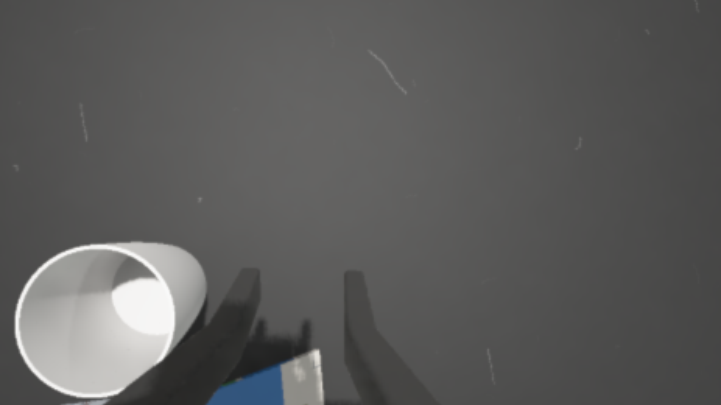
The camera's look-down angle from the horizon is 80 deg.
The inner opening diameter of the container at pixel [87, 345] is 2.6 inches.
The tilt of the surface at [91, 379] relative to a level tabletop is 90 deg.
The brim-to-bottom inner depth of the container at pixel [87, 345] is 3.7 inches.
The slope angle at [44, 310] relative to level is 90 deg.
